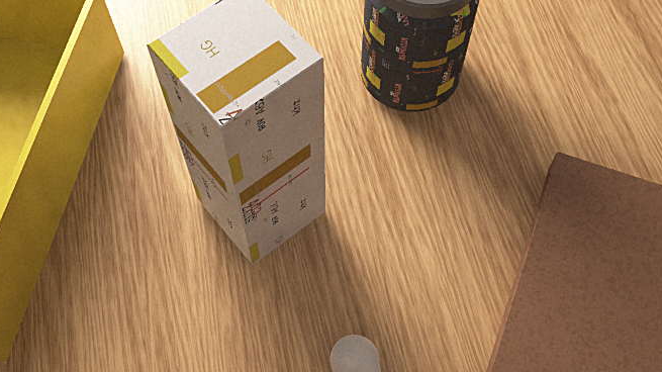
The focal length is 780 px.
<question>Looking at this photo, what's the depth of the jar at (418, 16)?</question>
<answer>about 21 inches</answer>
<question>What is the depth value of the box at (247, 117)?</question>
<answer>about 17 inches</answer>
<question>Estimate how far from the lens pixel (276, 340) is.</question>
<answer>about 22 inches</answer>
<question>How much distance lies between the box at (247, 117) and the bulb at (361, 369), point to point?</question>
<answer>about 8 inches</answer>
